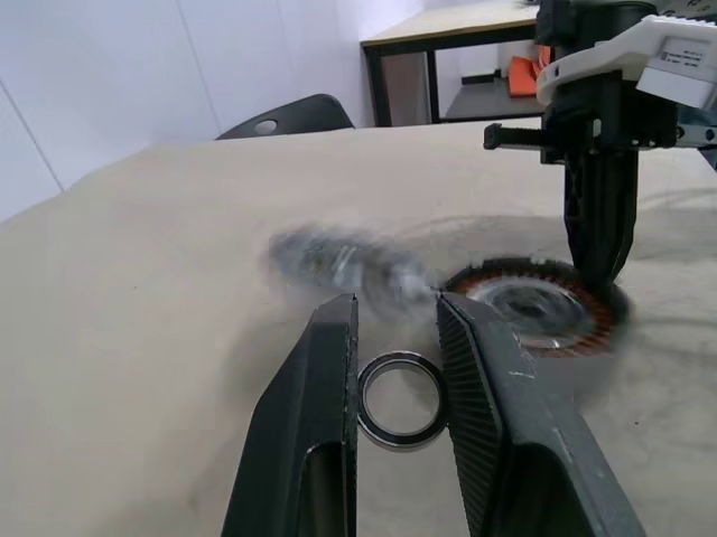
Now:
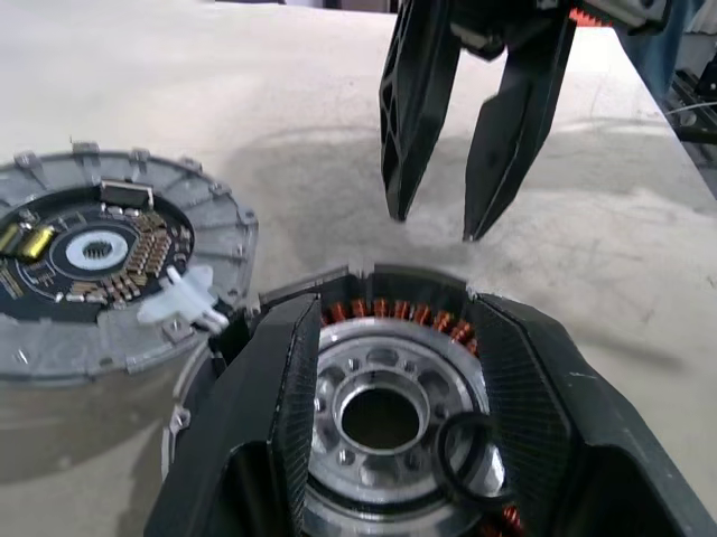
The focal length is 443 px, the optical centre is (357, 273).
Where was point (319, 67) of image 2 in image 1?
[390, 185]
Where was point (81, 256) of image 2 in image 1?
hidden
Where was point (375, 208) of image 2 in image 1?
hidden
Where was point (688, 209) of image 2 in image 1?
out of view
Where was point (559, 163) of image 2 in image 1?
hidden
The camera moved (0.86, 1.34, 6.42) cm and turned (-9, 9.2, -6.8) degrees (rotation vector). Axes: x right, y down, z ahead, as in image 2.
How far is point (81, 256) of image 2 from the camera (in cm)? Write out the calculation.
Match in image 1: hidden, so can't triangulate
Depth ≈ 11.6 cm
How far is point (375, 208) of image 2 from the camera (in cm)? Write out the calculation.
Match in image 1: hidden, so can't triangulate
Depth ≈ 20.3 cm
